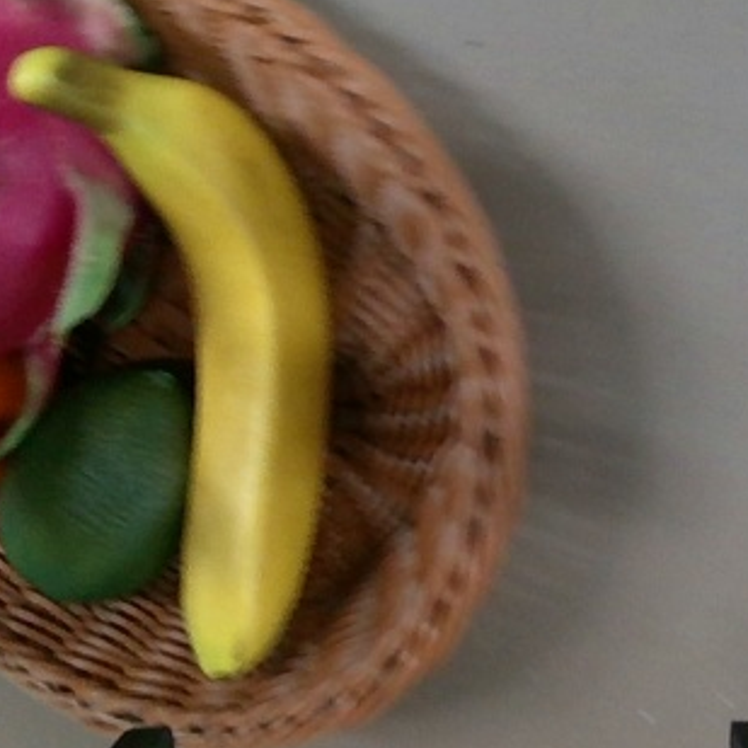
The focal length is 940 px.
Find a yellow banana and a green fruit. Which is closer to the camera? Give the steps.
Yellow banana: pixel (197, 156), depth ≈ 26.7 cm
Green fruit: pixel (93, 490), depth ≈ 29.4 cm
Depths: 26.7 < 29.4
Closer to the camera: yellow banana
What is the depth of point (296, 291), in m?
0.295
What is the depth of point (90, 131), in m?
0.260
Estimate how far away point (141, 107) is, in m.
0.258
